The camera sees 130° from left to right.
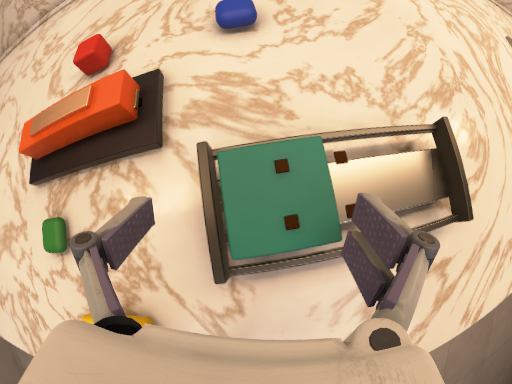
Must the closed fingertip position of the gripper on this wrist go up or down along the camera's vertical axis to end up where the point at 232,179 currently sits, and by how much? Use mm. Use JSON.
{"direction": "up", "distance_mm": 25}

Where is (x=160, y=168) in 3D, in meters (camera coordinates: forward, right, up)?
(0.239, -0.108, 0.027)

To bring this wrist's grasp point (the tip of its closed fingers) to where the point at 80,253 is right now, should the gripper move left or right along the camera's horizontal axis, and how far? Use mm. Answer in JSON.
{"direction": "left", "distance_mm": 71}

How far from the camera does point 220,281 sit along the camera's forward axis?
0.16m

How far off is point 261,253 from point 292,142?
82 millimetres

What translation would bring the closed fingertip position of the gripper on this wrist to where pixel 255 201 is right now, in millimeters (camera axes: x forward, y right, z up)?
(26, 2, 9)

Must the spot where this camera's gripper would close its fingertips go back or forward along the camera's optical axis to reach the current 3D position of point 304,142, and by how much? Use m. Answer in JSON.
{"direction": "forward", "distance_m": 0.031}

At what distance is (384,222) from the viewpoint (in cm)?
9.2

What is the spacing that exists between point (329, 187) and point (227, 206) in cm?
7.3

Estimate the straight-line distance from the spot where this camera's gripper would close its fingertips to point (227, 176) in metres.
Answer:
0.04

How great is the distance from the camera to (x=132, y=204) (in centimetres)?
11.3

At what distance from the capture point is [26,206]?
0.24 meters

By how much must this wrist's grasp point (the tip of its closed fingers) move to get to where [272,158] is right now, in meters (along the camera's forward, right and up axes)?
(0.031, 0.015, 0.040)

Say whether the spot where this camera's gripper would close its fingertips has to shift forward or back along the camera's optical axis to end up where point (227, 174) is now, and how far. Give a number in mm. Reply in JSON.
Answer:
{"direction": "forward", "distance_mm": 30}

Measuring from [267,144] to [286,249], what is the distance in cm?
7.6

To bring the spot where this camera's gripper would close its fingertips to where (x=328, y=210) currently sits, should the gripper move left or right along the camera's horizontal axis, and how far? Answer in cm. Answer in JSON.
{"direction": "right", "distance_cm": 5.4}

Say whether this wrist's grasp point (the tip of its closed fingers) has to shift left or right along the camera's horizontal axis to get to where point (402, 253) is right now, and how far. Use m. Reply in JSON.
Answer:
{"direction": "right", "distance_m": 0.069}

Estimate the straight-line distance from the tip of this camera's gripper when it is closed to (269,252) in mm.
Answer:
34

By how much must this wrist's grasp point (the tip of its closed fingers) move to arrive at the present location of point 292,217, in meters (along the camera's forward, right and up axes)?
(0.021, 0.027, -0.001)

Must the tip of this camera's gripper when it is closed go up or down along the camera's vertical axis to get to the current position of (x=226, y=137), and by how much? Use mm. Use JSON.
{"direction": "up", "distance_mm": 76}
